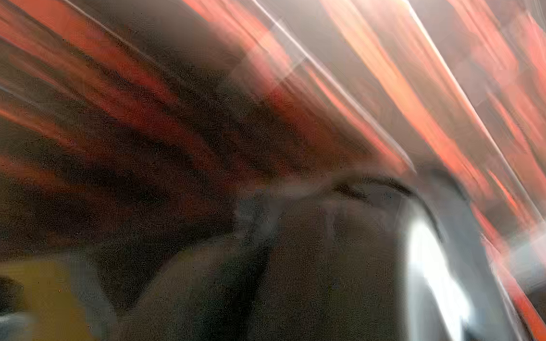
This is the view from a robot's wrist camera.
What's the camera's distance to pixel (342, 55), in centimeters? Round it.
33 centimeters from the camera.

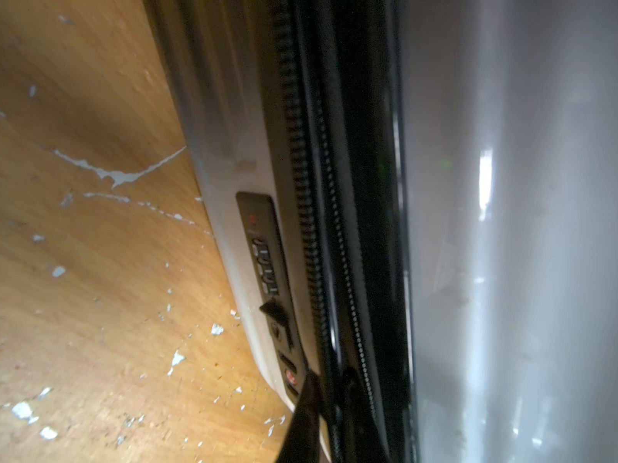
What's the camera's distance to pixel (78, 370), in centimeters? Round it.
13 centimeters from the camera.

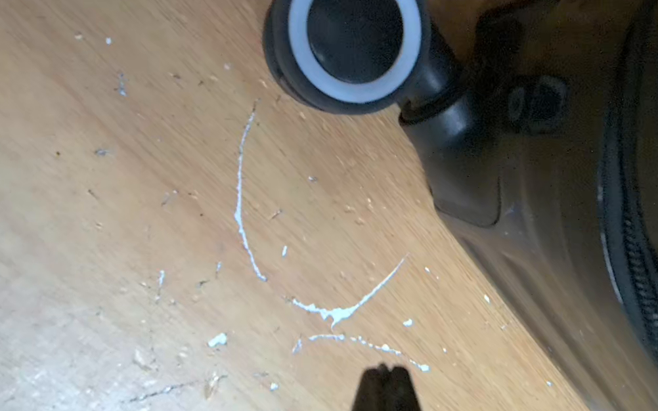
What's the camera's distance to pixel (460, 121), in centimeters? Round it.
17 centimeters from the camera.

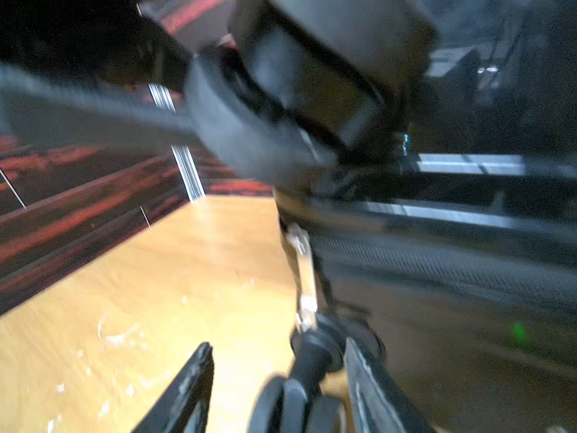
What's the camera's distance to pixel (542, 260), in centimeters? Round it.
9 centimeters from the camera.

